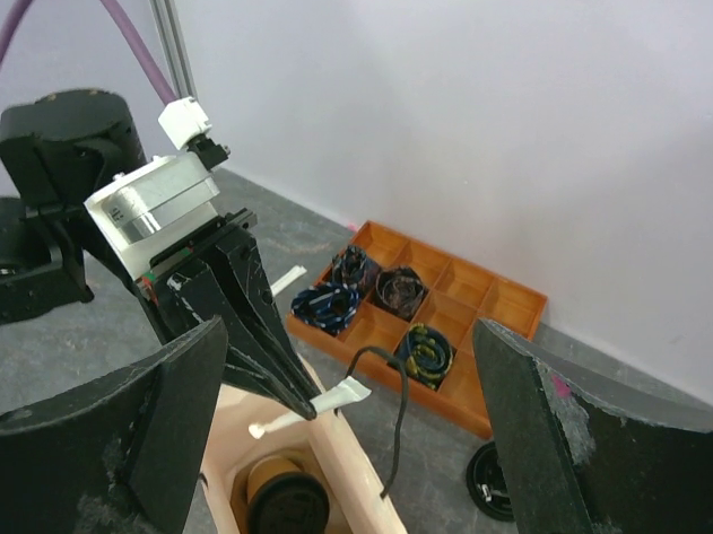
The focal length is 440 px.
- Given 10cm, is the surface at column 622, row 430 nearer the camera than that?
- Yes.
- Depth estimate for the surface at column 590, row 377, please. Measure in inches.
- Around 3.7in.
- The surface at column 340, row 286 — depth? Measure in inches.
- Around 27.0in.
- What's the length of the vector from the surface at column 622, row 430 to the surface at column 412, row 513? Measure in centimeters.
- Around 56.9cm.
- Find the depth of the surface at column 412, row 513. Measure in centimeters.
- Around 55.8cm.
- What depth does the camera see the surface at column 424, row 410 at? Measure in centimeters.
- Around 64.7cm.
